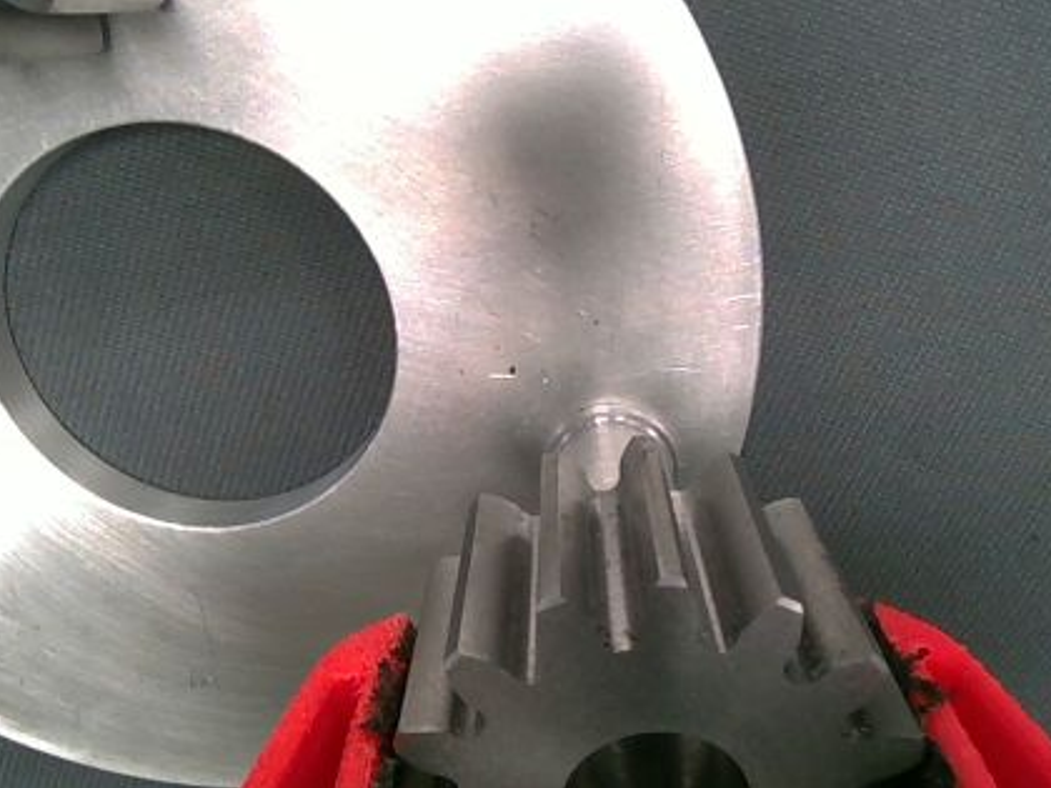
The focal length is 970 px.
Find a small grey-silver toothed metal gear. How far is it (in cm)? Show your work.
Pixel: (654, 711)
Opposite edges: (413, 658), (913, 763)
Span in pixels = sqrt((913 - 413)^2 + (763 - 658)^2) = 511 px
Actual span: about 4.1 cm
Depth = focal length * actual span / span in pixels = 970 * 4.1 / 511 = 7.8 cm
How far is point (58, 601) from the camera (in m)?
0.124
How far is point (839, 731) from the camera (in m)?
0.074
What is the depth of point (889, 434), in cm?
12.3
